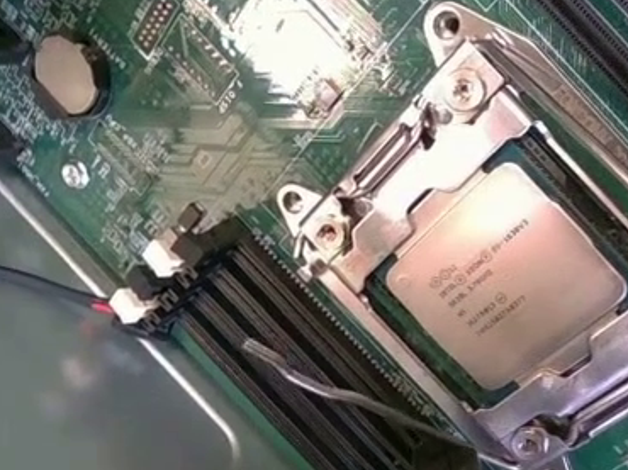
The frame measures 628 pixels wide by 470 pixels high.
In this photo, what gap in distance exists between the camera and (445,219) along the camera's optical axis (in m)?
0.145

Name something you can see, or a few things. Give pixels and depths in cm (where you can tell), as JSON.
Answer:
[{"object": "cpu", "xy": [506, 272], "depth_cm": 14.1}, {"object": "thin wire lever", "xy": [336, 392]}]

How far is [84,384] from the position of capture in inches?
7.10

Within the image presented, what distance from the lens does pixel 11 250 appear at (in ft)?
0.642

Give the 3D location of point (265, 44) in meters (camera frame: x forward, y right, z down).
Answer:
(0.162, -0.011, -0.044)

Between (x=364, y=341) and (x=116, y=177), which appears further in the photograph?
(x=116, y=177)

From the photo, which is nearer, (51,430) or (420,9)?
(420,9)

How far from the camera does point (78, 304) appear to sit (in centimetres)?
19.5

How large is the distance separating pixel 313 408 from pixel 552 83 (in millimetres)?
104

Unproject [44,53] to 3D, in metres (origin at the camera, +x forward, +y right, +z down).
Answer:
(0.187, -0.069, -0.047)

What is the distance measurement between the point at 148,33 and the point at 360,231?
0.244ft

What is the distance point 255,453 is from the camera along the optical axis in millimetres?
195

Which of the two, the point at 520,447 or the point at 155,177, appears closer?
the point at 520,447

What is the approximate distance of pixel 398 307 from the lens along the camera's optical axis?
16.3 cm

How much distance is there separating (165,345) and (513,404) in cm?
10.3

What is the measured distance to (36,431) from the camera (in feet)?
0.538

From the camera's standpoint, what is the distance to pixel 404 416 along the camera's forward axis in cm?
17.1

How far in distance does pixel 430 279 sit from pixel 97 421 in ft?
0.307
